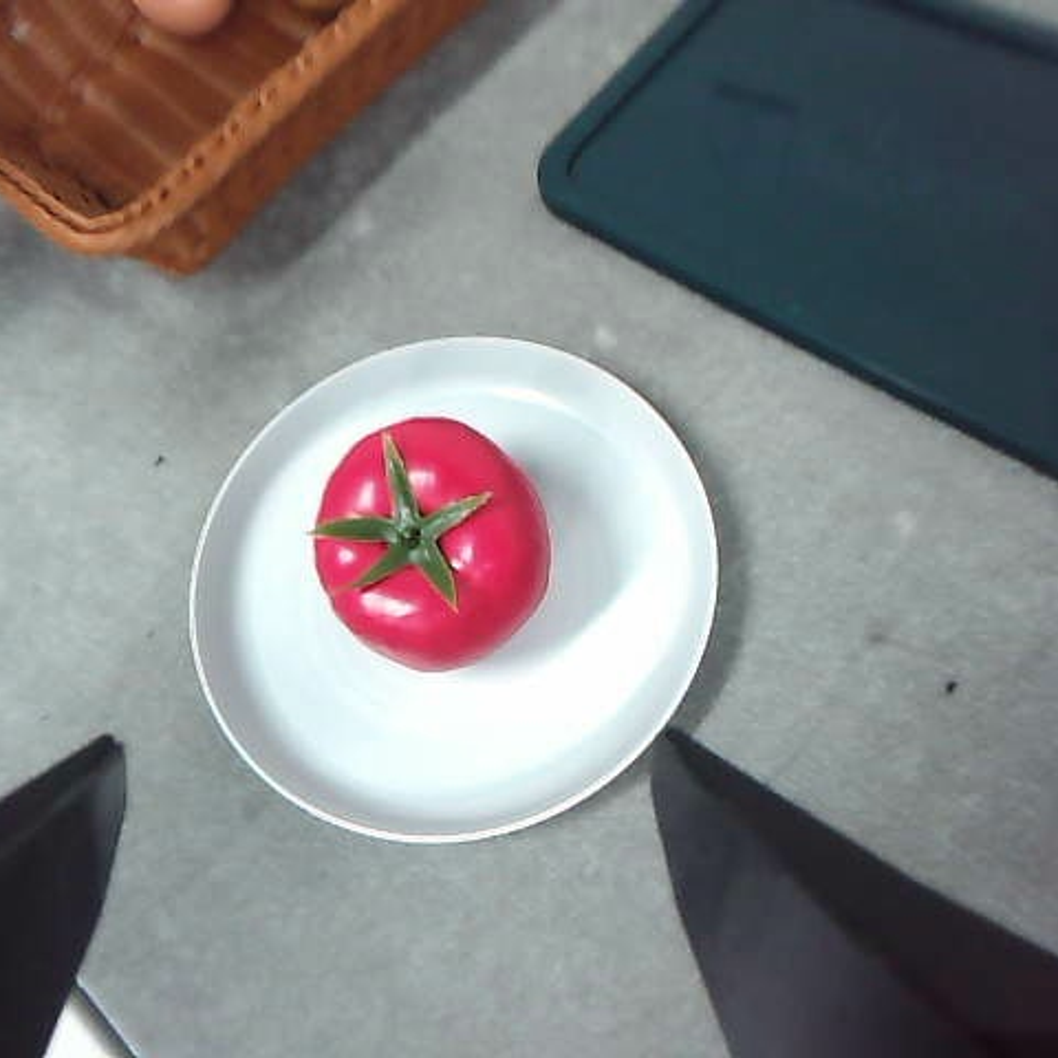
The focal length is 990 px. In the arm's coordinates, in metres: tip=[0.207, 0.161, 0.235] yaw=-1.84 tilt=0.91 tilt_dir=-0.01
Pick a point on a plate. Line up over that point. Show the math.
Plate: at (591, 686)
Going straight down, the gripper lands at: (595, 944)
Gap right in the picture ≈ 0.007 m
Gap up in the picture ≈ 0.077 m
Picture right, in the arm's axes = (cos(yaw), sin(yaw)) = (cos(-1.84), sin(-1.84)) = (-0.266, -0.964)
Picture up, in the arm's axes = (-sin(yaw), cos(yaw)) = (0.964, -0.266)
Move = gap right * picture right + gap up * picture up = 0.007 * (-0.266, -0.964) + 0.077 * (0.964, -0.266) = (0.072, -0.027) m
New position = tip + move = (0.207, 0.161) + (0.072, -0.027) = (0.279, 0.134) m
Length of the move = sqrt(0.072^2 + (-0.027)^2) = 0.077 m
Lined up already (within 0.02 m)? 0.077 >= 0.02, so no
